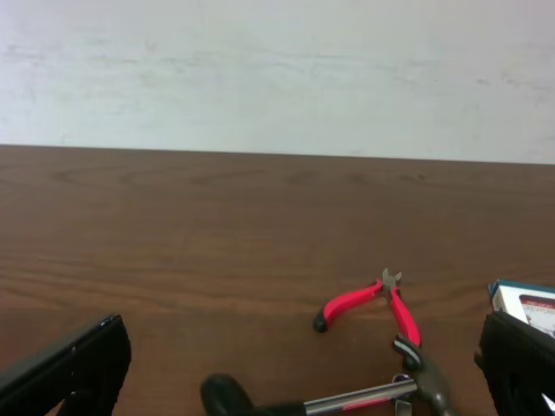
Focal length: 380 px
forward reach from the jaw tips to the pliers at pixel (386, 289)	21.3 cm
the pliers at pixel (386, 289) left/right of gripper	Right
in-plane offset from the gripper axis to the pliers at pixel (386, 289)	Right: 8.2 cm, down: 14.3 cm
